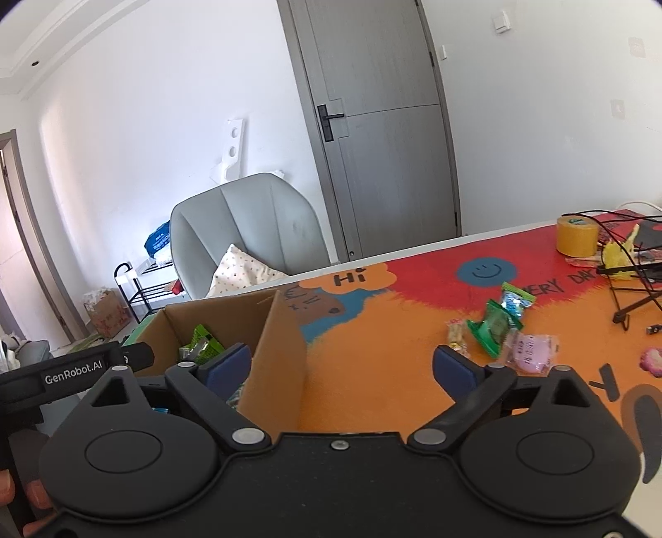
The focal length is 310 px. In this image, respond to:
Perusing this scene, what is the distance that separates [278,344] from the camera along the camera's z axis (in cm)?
25.3

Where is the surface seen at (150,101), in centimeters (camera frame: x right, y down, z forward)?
(-124.8, -113.3, 152.2)

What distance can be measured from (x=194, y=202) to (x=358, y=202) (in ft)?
3.97

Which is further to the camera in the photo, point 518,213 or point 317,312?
point 518,213

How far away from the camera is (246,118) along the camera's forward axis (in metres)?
1.65

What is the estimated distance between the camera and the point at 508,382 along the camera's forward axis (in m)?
0.08

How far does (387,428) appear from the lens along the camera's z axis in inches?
9.61

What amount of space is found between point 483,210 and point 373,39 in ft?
3.98

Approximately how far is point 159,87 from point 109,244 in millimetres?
1254

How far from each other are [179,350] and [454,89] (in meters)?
1.80

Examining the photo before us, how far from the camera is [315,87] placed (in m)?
1.59

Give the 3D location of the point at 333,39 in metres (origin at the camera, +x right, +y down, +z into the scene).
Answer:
(-0.041, -1.382, 1.454)

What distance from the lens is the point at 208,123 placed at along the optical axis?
1.63 m

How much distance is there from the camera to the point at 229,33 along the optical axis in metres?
1.38

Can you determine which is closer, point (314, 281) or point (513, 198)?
point (314, 281)

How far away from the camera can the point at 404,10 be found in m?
1.36

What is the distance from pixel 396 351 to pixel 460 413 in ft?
0.90

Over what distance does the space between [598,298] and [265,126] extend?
1.83 meters

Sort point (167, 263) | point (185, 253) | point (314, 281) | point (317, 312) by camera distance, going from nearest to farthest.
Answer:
point (317, 312) → point (314, 281) → point (185, 253) → point (167, 263)

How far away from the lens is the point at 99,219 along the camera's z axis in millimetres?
1841

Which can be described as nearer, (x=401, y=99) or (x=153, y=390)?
(x=153, y=390)

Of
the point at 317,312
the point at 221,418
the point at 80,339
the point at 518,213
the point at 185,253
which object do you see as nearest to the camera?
the point at 221,418

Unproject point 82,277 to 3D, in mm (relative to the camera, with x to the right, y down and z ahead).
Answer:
(-2285, 35, 2030)
